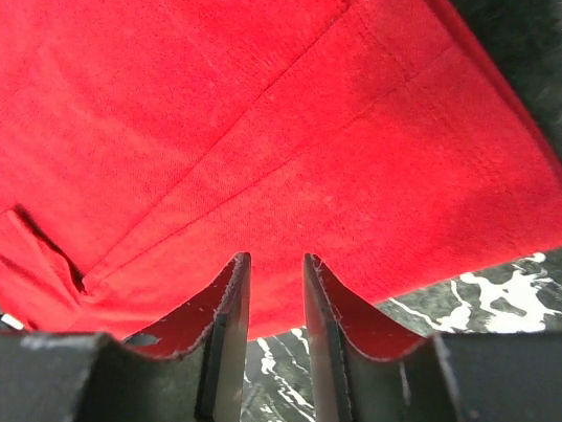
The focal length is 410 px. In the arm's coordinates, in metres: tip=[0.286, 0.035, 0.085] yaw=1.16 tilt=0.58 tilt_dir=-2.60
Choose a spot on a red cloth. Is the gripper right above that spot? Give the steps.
Red cloth: at (158, 113)
Going straight down, the gripper lands at: (343, 182)
Gap right in the image ≈ -0.115 m
Gap up in the image ≈ 0.018 m
Image right, in the arm's axes = (cos(yaw), sin(yaw)) = (cos(1.16), sin(1.16)) = (0.399, 0.917)
Image up, in the arm's axes = (-sin(yaw), cos(yaw)) = (-0.917, 0.399)
Move = gap right * image right + gap up * image up = -0.115 * (0.399, 0.917) + 0.018 * (-0.917, 0.399) = (-0.062, -0.098) m
New position = tip + move = (0.286, 0.035) + (-0.062, -0.098) = (0.224, -0.063) m
Length of the move = sqrt((-0.062)^2 + (-0.098)^2) = 0.116 m
Lined up (within 0.02 m)? 0.116 >= 0.02, so no
